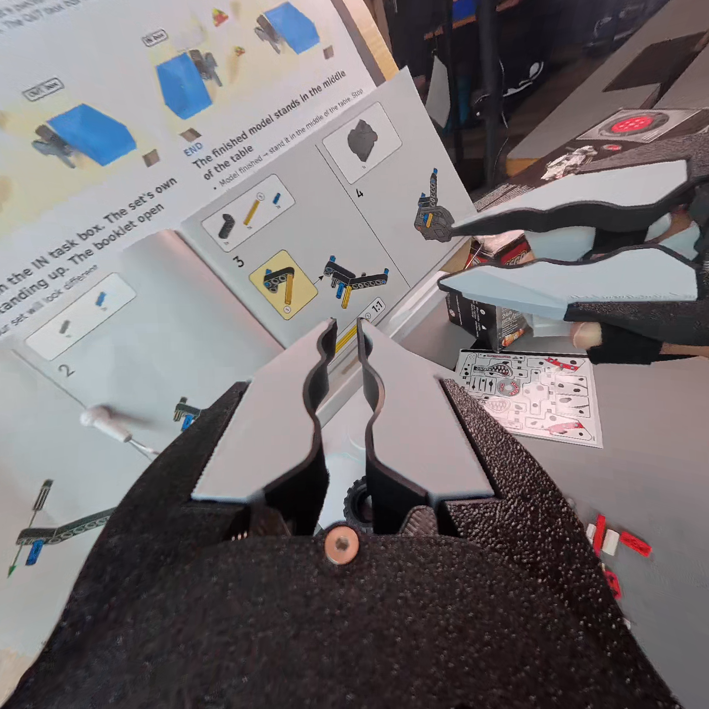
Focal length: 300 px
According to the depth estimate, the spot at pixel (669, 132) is 28.0 cm from the camera.
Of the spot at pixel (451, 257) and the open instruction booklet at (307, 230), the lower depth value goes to the open instruction booklet at (307, 230).
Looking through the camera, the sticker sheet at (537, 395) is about 31.3 cm away.
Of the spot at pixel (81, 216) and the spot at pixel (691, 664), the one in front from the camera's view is the spot at pixel (81, 216).
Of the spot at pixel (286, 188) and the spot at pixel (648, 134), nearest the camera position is the spot at pixel (286, 188).
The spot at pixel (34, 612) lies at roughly 14.1 cm from the camera.
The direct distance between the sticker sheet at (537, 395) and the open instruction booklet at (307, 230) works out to 28.2 cm.
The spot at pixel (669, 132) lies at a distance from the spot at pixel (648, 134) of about 1.4 cm.
